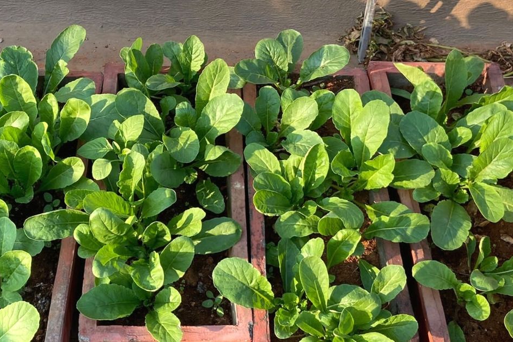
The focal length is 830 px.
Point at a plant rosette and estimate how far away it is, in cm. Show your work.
Pixel: (175, 141)
Opposite edges: (77, 152), (238, 121)
Apparent span = √((238 - 77)² + (152 - 121)²) = 164 px
Actual span ≈ 22.8 cm
Distance from the camera = focal length × actual span / apparent span = 830 × 22.8 / 164 = 115.4 cm
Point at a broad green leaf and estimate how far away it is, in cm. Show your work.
Pixel: (399, 228)
Opposite edges: (363, 231), (428, 227)
Apparent span = √((428 - 363)² + (231 - 227)²) = 65 px
Actual span ≈ 8.7 cm
Distance from the camera = focal length × actual span / apparent span = 830 × 8.7 / 65 = 111.1 cm
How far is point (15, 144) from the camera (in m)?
1.117
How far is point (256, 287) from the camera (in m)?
1.060
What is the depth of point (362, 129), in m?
1.152
